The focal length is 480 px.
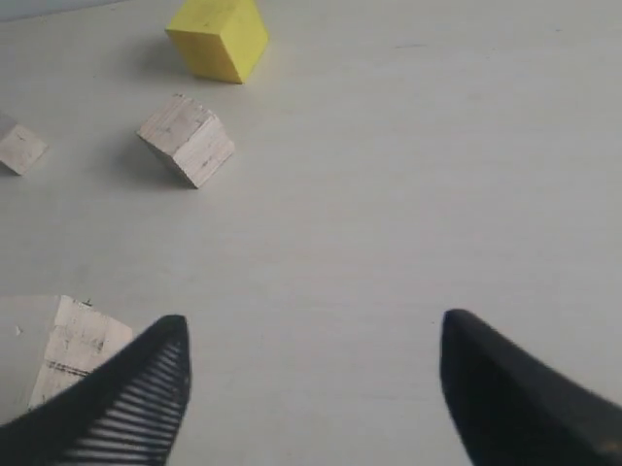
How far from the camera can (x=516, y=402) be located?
0.08 metres

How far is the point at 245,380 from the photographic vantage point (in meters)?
0.32

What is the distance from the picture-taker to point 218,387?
0.32m

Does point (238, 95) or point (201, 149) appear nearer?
point (201, 149)

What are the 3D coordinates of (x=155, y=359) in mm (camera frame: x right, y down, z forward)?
(-31, 29, 97)

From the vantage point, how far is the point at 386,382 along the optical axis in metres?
0.30

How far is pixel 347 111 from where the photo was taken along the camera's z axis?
1.350 ft

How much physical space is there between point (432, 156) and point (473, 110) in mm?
53

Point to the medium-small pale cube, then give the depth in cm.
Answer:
(187, 140), 37.3 cm

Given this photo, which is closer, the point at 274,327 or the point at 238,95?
the point at 274,327

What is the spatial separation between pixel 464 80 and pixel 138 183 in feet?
0.96

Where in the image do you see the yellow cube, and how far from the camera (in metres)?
(219, 37), 0.413 metres

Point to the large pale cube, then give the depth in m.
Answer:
(67,340), 0.291 m

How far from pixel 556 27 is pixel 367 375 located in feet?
1.05

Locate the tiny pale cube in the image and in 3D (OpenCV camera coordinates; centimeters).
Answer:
(17, 146), at (-27.7, -6.5, 45.9)

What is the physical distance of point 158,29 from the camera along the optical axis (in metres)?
0.54

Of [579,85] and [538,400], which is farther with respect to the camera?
[579,85]

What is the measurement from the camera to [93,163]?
1.500ft

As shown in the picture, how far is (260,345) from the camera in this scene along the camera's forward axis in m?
0.33

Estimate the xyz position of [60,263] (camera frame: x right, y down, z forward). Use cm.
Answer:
(-21.0, 4.2, 40.8)

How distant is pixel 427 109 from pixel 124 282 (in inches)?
11.00
